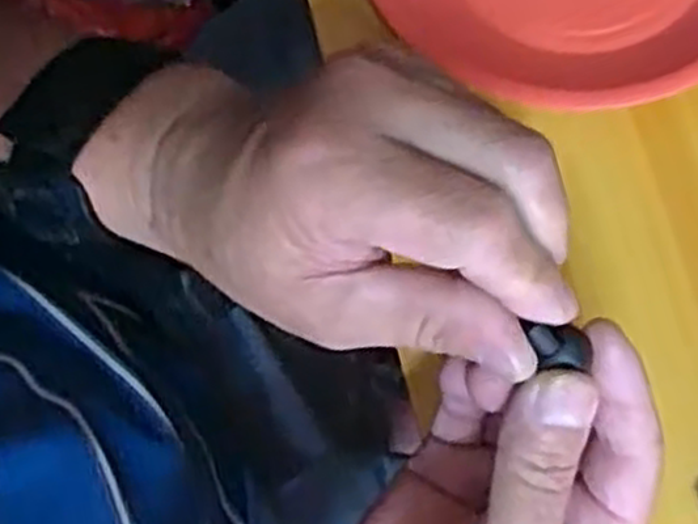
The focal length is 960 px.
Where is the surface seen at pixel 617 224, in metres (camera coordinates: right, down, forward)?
(0.111, -0.015, 0.381)

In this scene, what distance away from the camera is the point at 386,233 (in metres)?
0.24

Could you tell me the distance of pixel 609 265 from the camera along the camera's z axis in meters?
0.38

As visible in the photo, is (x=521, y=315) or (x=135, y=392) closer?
(x=521, y=315)

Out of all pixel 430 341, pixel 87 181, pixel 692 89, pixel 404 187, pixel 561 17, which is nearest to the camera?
pixel 404 187

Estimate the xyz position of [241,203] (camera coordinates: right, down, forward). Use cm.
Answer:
(-2.6, -1.6, 26.0)

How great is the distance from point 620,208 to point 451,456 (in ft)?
0.42

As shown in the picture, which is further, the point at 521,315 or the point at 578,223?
the point at 578,223

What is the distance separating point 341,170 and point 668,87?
0.624 ft

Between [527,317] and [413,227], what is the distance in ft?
0.14

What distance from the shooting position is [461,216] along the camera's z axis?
9.18 inches

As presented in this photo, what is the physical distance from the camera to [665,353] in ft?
1.23

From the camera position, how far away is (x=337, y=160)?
0.24 meters

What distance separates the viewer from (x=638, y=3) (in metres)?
0.40

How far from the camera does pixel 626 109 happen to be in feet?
1.22

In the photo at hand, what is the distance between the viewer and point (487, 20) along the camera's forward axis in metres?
0.42

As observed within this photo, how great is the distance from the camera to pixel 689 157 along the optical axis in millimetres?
371

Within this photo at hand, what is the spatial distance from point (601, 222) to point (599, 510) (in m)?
0.13

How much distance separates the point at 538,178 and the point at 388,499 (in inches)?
4.97

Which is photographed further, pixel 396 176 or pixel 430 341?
pixel 430 341

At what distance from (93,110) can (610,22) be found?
22.0 cm

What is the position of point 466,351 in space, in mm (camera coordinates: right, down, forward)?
(33, 24, 260)

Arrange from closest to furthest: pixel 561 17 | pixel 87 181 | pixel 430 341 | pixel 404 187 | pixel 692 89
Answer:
pixel 404 187
pixel 430 341
pixel 87 181
pixel 692 89
pixel 561 17
